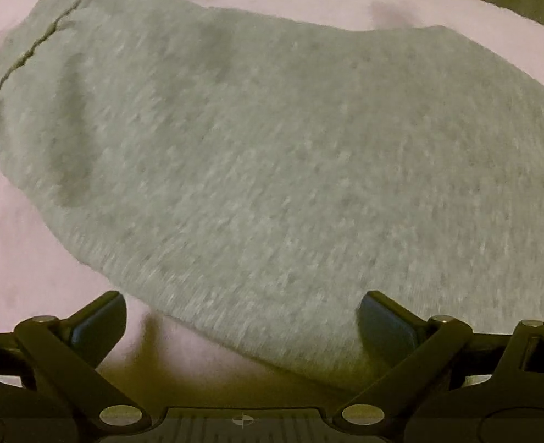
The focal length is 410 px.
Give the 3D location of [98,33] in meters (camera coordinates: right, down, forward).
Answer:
(-0.113, -0.123, 0.235)

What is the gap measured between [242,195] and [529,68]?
30.2 cm

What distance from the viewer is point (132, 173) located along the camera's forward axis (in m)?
0.199

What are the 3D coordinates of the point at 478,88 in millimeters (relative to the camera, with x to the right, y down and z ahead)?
(128, -79, 222)

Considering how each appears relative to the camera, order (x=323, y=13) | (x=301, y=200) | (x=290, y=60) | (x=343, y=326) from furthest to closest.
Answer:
(x=323, y=13) → (x=290, y=60) → (x=301, y=200) → (x=343, y=326)

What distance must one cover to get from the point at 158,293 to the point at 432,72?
7.80 inches

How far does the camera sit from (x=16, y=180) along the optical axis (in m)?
0.192

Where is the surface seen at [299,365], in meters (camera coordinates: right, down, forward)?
(0.011, 0.056, 0.156)

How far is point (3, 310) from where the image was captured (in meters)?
0.175

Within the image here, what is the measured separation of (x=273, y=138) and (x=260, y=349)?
10.8cm

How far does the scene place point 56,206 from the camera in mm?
187

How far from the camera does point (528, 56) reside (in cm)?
31.9

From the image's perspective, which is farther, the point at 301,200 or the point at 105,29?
the point at 105,29

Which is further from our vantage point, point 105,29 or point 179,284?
point 105,29

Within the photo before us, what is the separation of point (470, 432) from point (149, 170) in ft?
0.597

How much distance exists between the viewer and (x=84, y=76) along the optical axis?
221mm

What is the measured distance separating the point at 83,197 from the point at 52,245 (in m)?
0.035

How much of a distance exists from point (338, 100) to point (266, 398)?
15.8 cm

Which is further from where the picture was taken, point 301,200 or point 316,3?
point 316,3

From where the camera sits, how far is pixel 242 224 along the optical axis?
189 mm

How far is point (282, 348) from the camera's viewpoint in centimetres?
16.0

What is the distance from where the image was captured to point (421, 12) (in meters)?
0.340

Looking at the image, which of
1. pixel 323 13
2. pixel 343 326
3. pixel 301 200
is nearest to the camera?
pixel 343 326
